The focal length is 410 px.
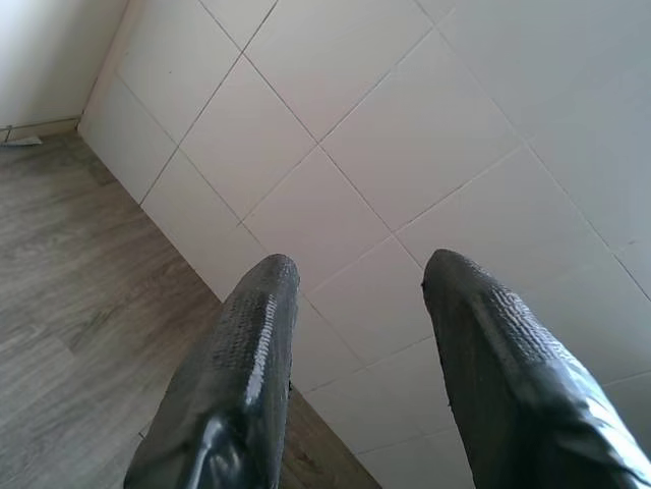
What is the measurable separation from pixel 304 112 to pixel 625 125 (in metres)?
0.44

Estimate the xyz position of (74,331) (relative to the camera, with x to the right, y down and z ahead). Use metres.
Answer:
(-0.438, 0.161, 0.714)

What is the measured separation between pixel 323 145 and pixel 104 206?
518mm

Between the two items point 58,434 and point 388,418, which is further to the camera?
point 388,418

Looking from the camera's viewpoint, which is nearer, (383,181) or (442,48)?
(442,48)

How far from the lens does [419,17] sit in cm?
53.9

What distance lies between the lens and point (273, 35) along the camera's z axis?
639 mm

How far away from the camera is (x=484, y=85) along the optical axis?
53.9cm

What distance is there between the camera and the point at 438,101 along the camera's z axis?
570 mm

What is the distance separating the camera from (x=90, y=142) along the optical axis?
0.91 m

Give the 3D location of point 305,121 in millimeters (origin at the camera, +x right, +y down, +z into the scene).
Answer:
(-33, -192, 676)

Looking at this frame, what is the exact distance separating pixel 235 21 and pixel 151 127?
292 mm

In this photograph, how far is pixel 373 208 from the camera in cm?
68.6

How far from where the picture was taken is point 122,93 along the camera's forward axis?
32.50 inches

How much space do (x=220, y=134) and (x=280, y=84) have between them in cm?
16.7

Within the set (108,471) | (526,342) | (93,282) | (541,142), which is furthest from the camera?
(93,282)

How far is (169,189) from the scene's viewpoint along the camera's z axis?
86.9 centimetres

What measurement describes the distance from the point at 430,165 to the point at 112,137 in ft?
2.23

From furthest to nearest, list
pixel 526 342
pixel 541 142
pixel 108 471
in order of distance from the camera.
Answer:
1. pixel 108 471
2. pixel 541 142
3. pixel 526 342

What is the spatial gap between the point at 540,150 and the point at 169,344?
0.73 m

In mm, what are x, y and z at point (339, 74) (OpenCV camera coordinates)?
(20, -246, 616)

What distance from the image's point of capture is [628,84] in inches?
18.77
